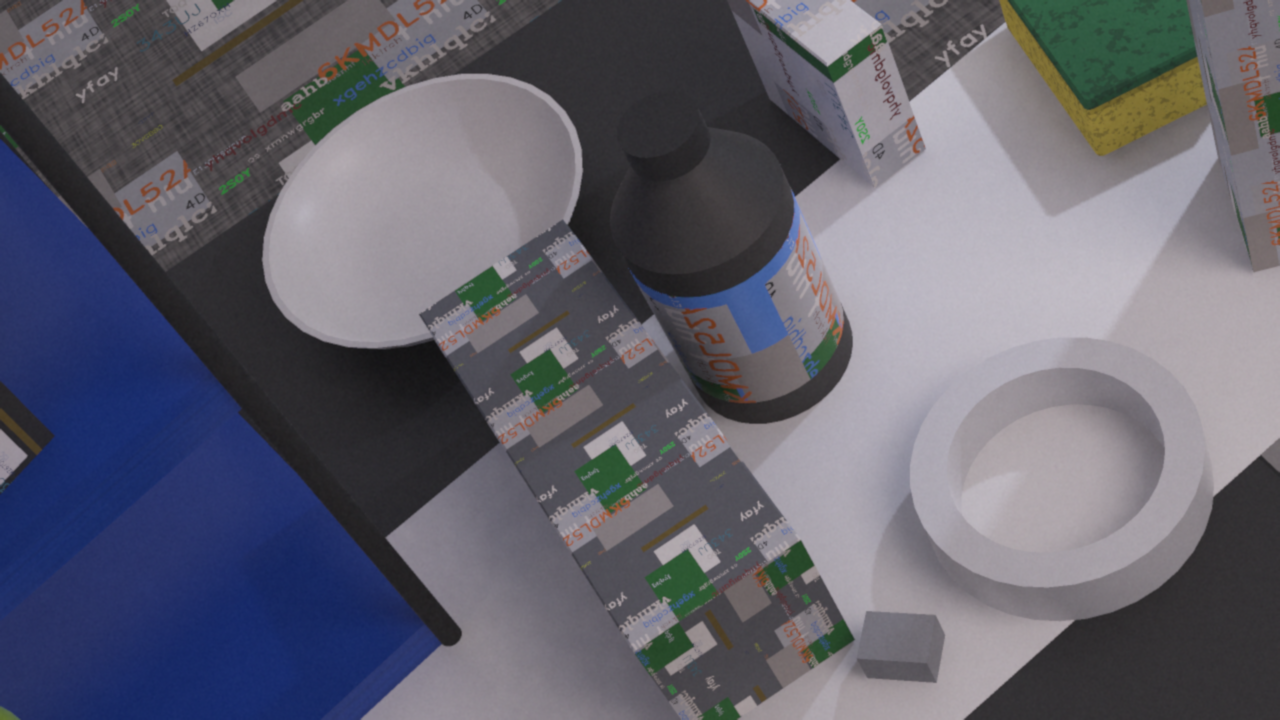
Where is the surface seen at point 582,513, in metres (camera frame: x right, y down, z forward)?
(-0.020, 0.053, 0.752)

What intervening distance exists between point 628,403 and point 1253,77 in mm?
240

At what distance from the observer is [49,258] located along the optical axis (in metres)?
0.76

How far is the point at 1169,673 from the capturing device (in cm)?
72.5

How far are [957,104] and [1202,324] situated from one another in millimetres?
156

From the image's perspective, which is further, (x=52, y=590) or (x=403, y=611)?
(x=52, y=590)

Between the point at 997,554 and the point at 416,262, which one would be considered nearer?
the point at 997,554

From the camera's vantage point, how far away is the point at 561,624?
81.7 centimetres

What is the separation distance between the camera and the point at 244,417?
93.4 cm

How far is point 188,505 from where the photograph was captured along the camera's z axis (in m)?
0.89

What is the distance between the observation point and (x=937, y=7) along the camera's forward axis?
2.02 m

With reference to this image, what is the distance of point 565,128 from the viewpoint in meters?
0.93

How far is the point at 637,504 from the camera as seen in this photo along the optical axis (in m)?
0.75

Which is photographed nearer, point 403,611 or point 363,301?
point 403,611

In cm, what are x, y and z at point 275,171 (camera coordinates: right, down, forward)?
(-36.8, -19.0, 220.1)

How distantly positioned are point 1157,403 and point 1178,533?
0.05 m
